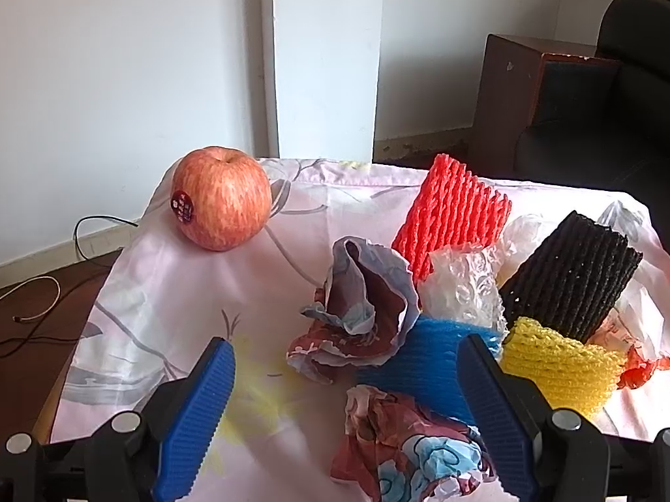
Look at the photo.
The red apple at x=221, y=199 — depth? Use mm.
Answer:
280
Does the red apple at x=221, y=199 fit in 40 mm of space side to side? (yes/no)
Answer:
No.
